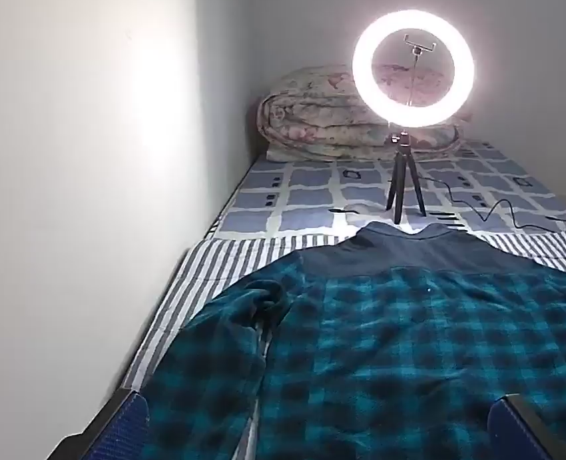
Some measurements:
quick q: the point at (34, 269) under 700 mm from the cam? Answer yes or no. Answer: Yes
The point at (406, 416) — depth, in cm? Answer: About 38.6 cm
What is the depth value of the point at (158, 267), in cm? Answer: About 66.9 cm
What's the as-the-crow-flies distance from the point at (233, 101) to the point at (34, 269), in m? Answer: About 0.896 m
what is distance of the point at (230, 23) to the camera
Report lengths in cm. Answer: About 108.1 cm
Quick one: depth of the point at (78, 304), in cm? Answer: About 43.7 cm
